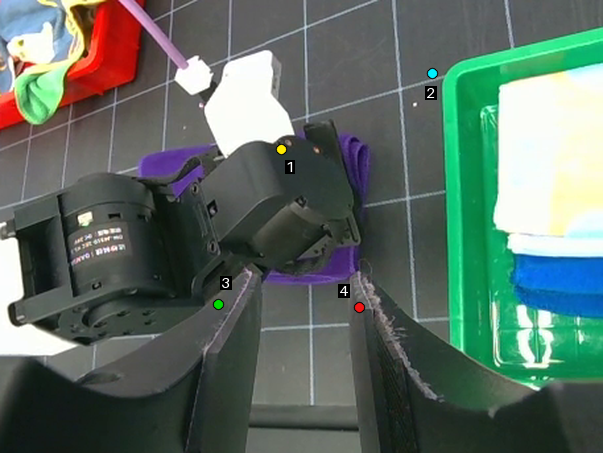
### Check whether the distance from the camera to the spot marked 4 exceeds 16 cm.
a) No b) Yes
a

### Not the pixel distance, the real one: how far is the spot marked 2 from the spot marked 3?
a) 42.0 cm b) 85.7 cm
a

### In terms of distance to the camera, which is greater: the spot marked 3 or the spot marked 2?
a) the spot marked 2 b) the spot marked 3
a

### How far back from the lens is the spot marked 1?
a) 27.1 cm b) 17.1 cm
a

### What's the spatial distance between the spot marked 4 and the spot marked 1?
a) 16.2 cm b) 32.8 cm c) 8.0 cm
a

